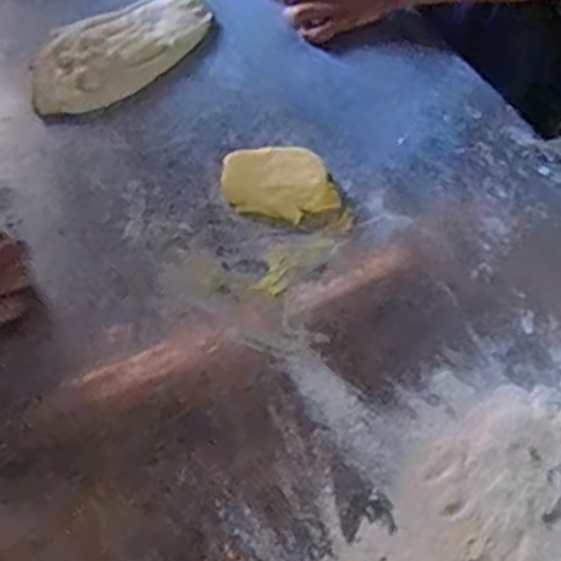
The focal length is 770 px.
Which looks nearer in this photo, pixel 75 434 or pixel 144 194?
pixel 75 434

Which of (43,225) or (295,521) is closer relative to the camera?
(295,521)

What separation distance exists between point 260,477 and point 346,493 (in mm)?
64

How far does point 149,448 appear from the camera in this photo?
57.2 cm

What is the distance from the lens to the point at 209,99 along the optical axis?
0.763 m

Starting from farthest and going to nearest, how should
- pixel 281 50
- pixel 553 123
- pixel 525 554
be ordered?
pixel 553 123
pixel 281 50
pixel 525 554

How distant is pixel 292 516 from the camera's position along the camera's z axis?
554mm

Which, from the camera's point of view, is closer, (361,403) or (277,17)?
(361,403)

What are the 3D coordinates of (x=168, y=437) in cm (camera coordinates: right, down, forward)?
(-8.4, 11.7, 57.8)

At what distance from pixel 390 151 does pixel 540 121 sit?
1335 millimetres

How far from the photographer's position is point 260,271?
65.6 cm

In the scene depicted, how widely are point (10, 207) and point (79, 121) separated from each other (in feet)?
0.396

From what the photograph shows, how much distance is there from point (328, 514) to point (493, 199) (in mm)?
328

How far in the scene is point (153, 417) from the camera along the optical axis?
58.5 cm

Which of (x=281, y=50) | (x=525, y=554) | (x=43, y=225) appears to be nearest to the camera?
(x=525, y=554)

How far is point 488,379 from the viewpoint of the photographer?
61.4cm

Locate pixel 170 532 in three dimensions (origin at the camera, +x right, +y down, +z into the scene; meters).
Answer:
(-0.077, 0.175, 0.542)

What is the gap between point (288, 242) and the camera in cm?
67.0

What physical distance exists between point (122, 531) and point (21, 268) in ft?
0.752

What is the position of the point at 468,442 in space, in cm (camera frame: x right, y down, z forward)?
(14.1, 12.0, 58.5)

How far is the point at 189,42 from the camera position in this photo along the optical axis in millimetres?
810

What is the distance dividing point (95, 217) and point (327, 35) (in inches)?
12.98

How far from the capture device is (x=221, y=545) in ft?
1.771
